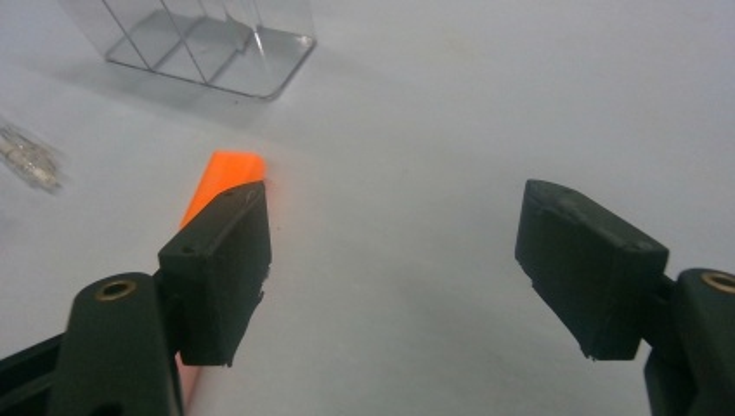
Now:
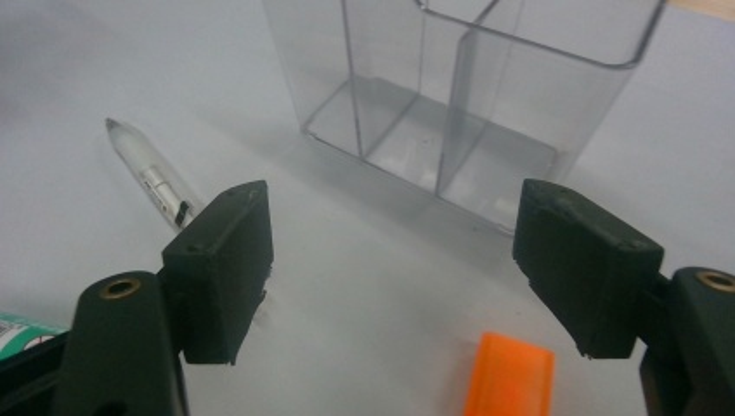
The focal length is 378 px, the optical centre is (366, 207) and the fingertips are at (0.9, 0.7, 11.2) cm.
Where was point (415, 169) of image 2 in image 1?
[195, 70]
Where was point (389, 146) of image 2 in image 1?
[175, 58]
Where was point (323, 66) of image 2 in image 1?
out of view
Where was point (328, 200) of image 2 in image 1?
[123, 104]
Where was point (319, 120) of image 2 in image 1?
[119, 50]
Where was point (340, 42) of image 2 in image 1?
out of view
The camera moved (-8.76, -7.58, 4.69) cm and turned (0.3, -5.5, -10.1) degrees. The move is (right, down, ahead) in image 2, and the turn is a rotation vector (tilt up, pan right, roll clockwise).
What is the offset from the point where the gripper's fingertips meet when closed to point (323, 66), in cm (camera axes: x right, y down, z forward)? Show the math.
Match in image 1: out of view, so can't triangulate
Depth by eye ≈ 14.9 cm
Right of the camera = (x - centre x) × depth / focal length = (323 - 366) × 14.9 / 378 = -1.7 cm
Down from the camera = (y - centre y) × depth / focal length = (66 - 207) × 14.9 / 378 = -5.6 cm
From the fingertips = (right, down, depth) - fingertips = (-1.7, -5.6, 14.9) - (0.9, 0.7, 11.2) = (-2.6, -6.3, 3.7) cm
Between the fingers? no
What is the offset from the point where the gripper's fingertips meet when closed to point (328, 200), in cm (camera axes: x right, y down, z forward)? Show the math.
Match in image 1: (123, 104)
Lens distortion: small
Corrected for the turn = (123, 104) rotated by (-0.3, 5.5, 10.1) degrees = (192, 76)
Shift in x = 192 - 328 = -136 px
Pixels from centre = 192 - 366 = -174 px
Depth = (focal length × move right - pixels from centre × move ahead) / shift = (378 × (-8.76) - (-174) × 4.69) / (-136) = (-3311.28 - (-816.06)) / (-136) = -2495.22 / (-136) = 18.3 cm
Right of the camera = (x - centre x) × depth / focal length = (328 - 366) × 18.3 / 378 = -1.8 cm
Down from the camera = (y - centre y) × depth / focal length = (200 - 207) × 18.3 / 378 = -0.3 cm
From the fingertips = (right, down, depth) - fingertips = (-1.8, -0.3, 18.3) - (0.9, 0.7, 11.2) = (-2.7, -1.0, 7.1) cm
Between the fingers? no
